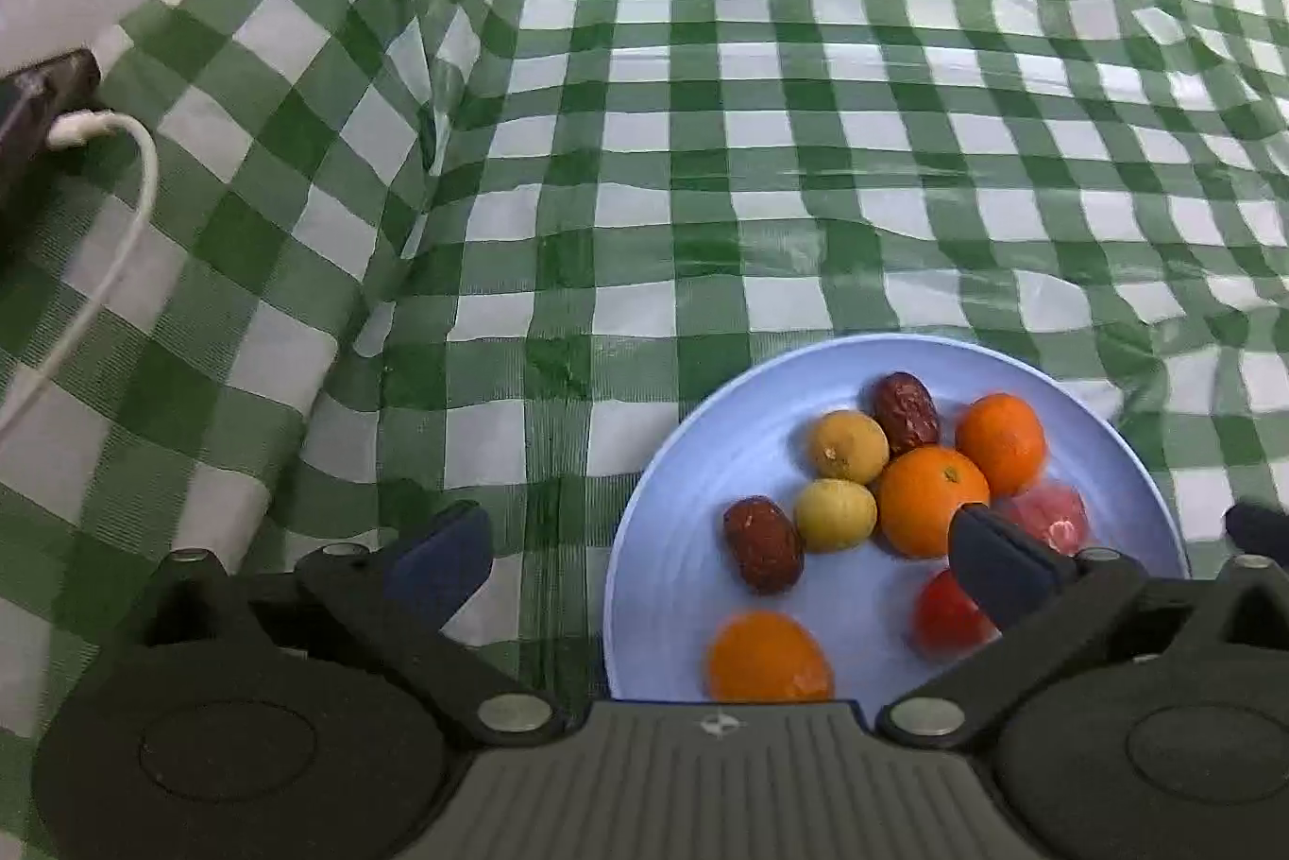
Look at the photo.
The light blue plate at x=669, y=588 doesn't move, so does the checked cloth at x=633, y=54 have to travel farther from the camera or closer to the camera to get to it?
Closer

Is the wrinkled brown date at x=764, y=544 too wide for fingers limited to a 1.4 in opening?
No

Taking the checked cloth at x=633, y=54 as the fixed target, in which direction, right or left, must the red fruit at x=947, y=622 travel within the frame?
Left

